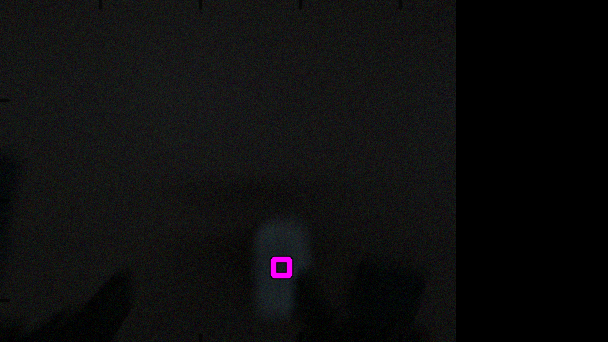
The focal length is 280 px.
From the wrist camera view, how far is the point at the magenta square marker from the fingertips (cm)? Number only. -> 16.9
